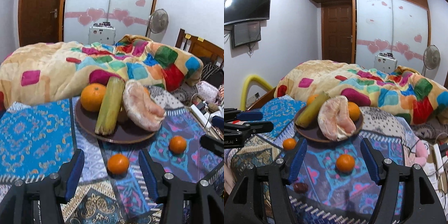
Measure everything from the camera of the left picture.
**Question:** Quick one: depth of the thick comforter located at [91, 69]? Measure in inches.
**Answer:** 18

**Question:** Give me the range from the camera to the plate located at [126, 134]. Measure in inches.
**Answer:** 9

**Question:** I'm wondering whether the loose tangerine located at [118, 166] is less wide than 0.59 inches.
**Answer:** No

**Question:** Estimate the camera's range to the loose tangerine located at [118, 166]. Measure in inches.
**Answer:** 7

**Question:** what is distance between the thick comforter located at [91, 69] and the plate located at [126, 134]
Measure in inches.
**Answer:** 13

